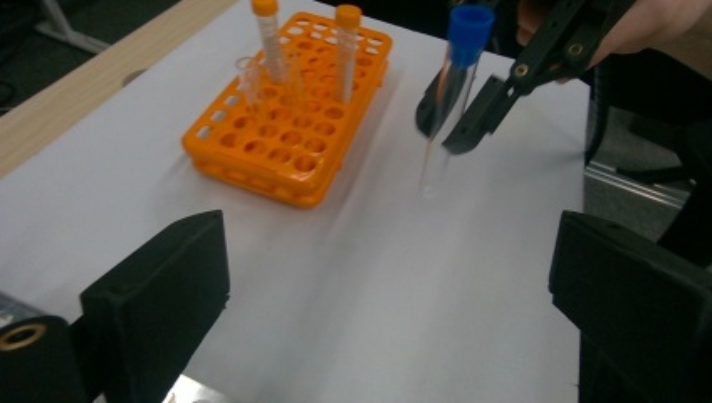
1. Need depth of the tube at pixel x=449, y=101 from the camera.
178 mm.
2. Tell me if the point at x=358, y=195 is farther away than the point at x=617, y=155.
No.
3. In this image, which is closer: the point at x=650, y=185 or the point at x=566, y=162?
The point at x=566, y=162.
